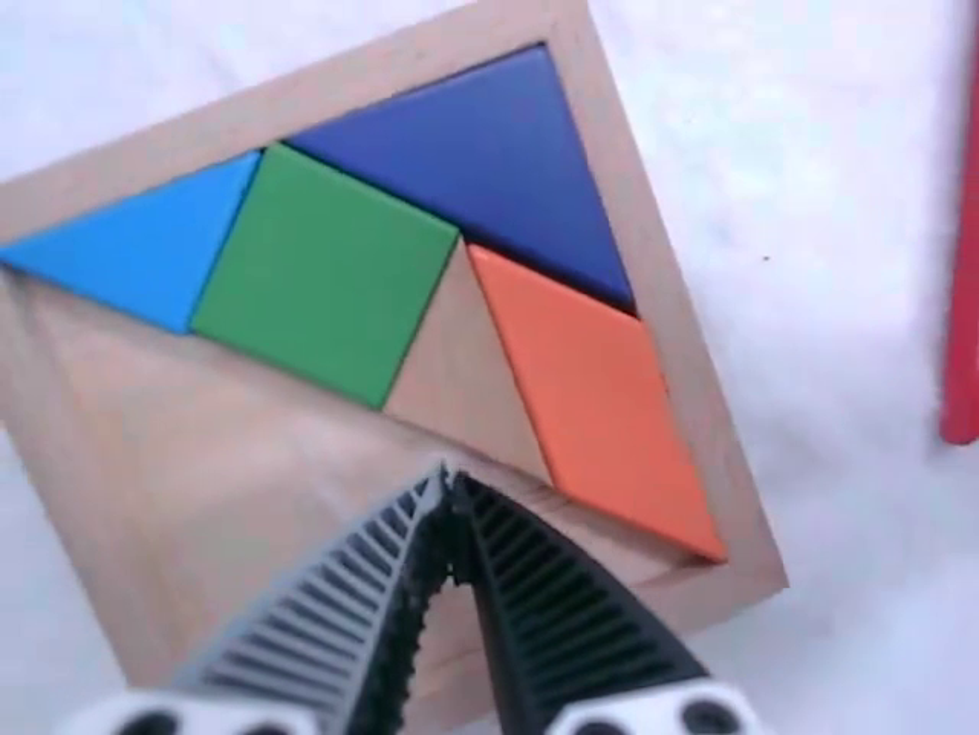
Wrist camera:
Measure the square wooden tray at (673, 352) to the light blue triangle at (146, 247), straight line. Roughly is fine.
10cm
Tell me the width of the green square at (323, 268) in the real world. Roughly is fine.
4cm
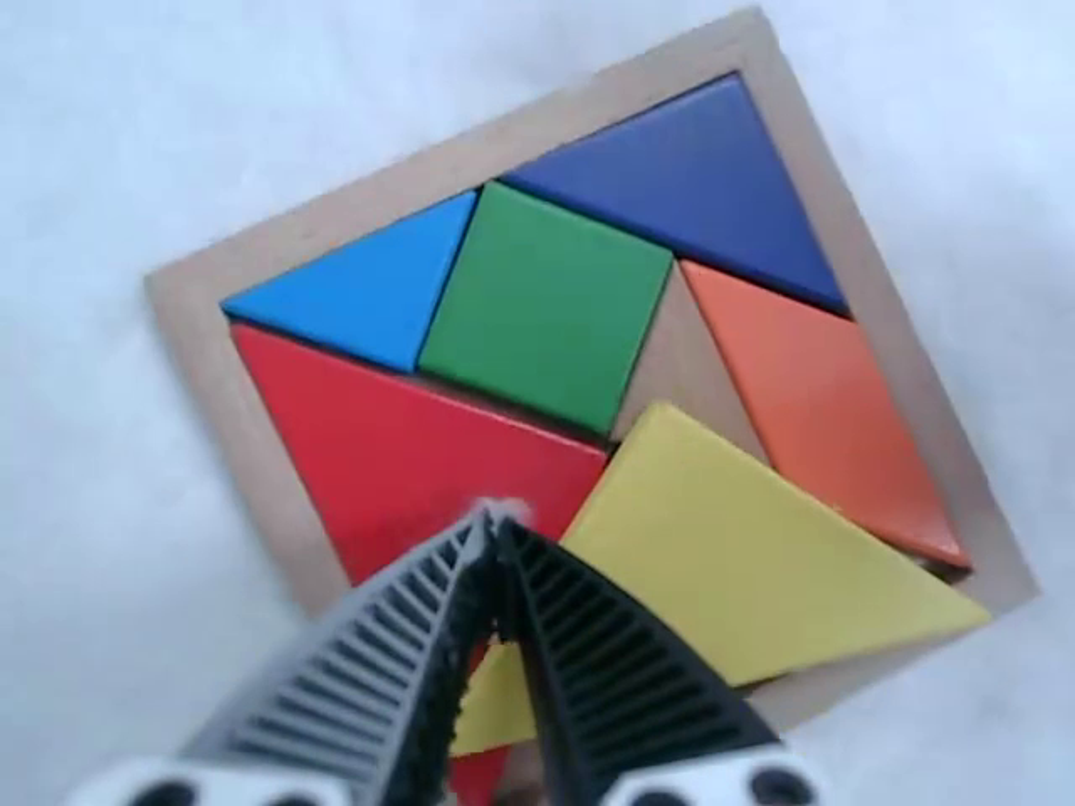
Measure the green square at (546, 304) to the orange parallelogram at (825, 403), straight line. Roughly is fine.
5cm
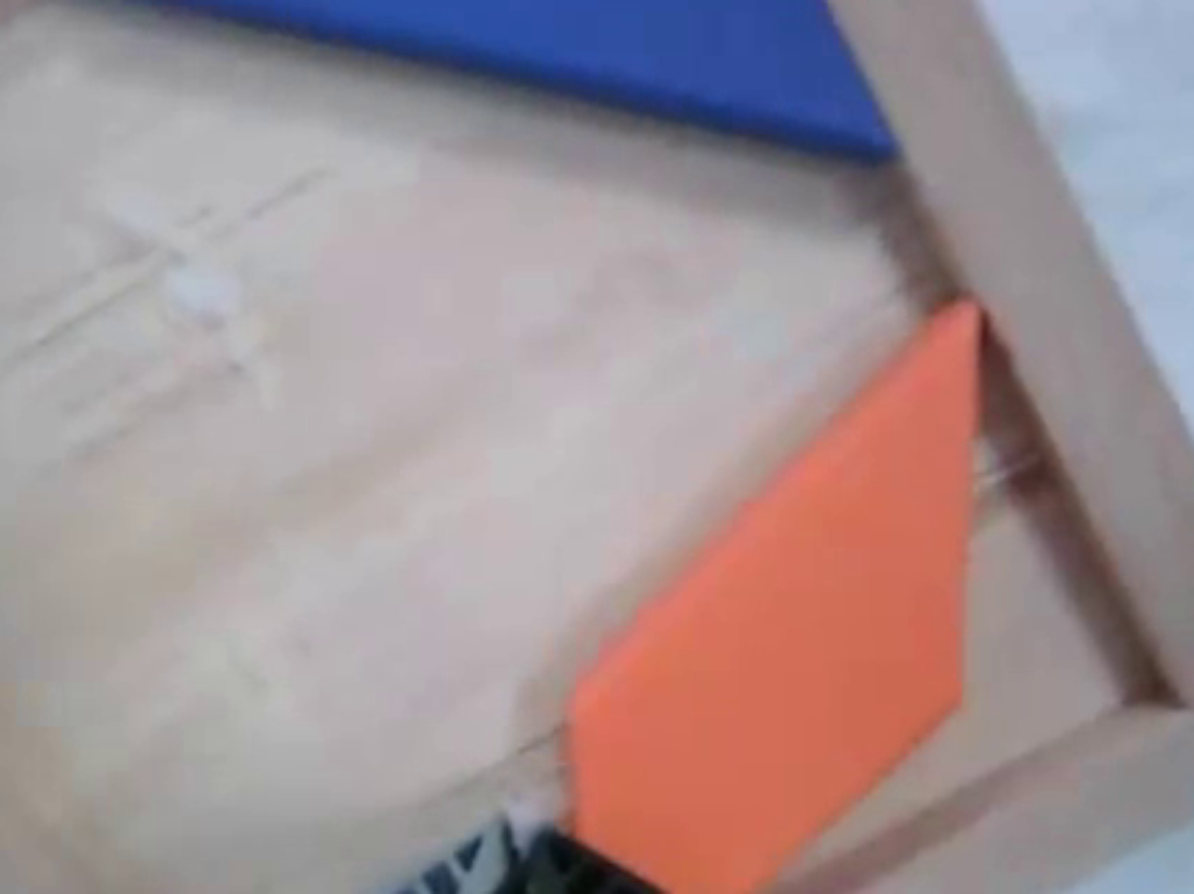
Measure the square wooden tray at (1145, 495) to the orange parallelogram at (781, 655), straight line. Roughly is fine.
3cm
